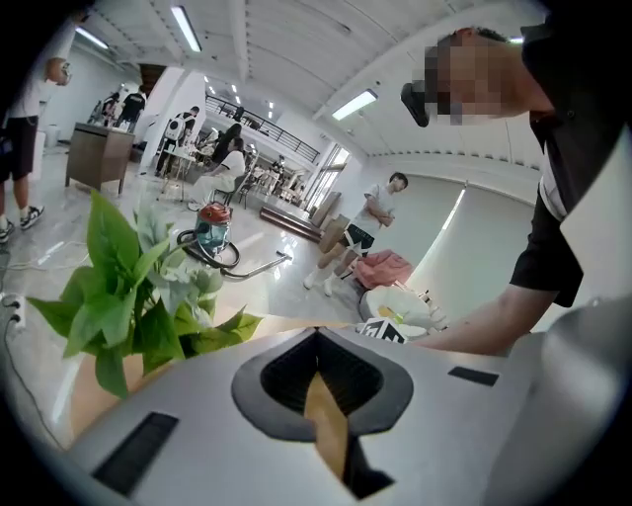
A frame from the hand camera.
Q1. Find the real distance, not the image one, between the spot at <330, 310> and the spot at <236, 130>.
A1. Around 129in, point to point.

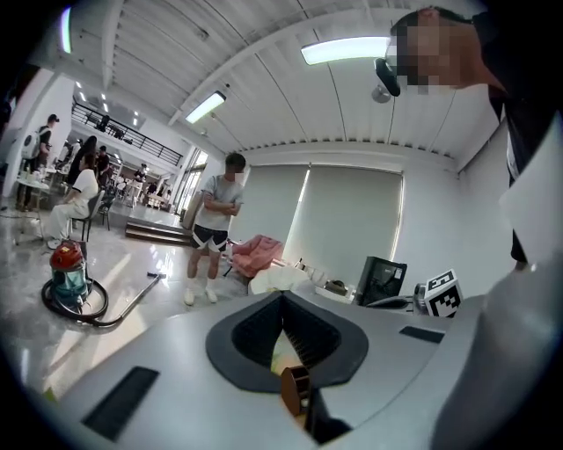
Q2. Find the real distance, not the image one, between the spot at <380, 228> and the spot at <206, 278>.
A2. Around 112in, point to point.

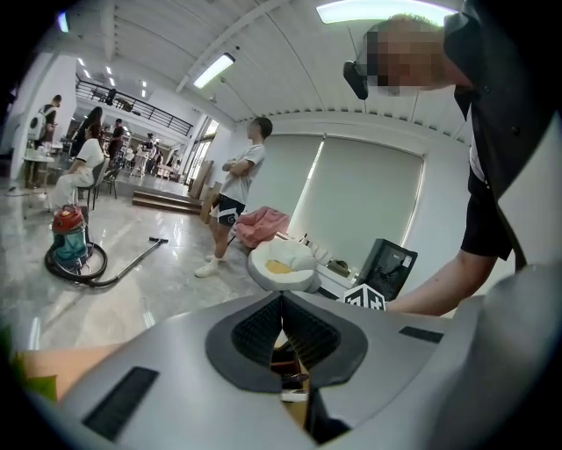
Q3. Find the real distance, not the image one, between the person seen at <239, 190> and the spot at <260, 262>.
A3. Around 37in, point to point.

